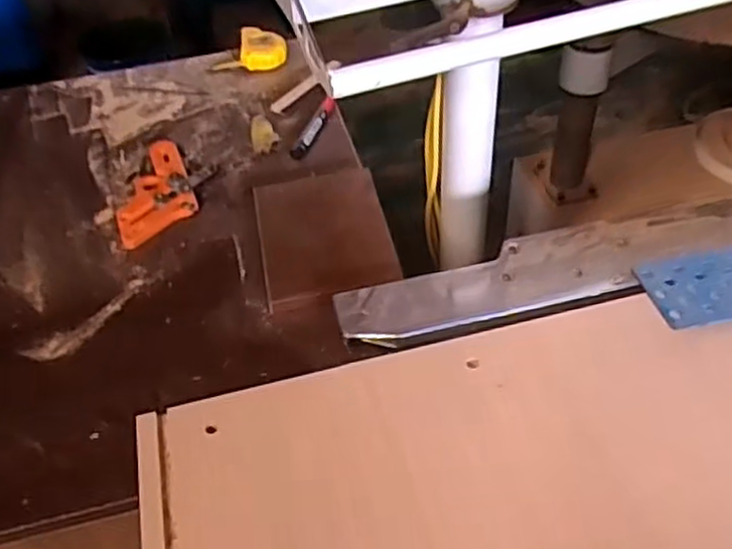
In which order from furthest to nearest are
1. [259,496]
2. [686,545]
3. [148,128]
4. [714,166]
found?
[714,166], [148,128], [259,496], [686,545]

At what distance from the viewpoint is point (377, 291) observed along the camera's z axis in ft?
2.365

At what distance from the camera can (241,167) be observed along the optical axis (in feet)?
3.035

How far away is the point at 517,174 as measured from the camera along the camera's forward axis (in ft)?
4.594

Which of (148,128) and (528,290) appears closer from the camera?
(528,290)

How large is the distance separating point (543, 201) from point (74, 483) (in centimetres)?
93.9

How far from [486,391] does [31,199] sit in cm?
60.7

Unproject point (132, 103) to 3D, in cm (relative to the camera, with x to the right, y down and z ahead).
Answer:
(-33.4, -24.5, 105.3)

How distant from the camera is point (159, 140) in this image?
0.980 m

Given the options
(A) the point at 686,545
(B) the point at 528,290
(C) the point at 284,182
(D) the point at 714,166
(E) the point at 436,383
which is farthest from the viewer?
(D) the point at 714,166

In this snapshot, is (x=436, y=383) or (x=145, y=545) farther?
(x=436, y=383)

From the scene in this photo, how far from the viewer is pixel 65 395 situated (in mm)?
699

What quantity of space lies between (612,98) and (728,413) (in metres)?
2.293

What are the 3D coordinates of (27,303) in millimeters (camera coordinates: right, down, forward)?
(-362, 31, 788)

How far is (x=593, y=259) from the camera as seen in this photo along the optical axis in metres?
0.739

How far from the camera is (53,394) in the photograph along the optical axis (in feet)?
2.291

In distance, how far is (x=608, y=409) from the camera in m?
0.618

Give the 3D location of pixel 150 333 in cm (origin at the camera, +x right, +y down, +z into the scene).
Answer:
(-21.8, 6.0, 74.3)

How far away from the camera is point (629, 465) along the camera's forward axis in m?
0.576

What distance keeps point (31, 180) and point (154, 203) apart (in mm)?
185

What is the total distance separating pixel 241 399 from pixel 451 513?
0.682 feet

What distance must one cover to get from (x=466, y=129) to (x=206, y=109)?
0.392 m

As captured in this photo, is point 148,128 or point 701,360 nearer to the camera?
point 701,360
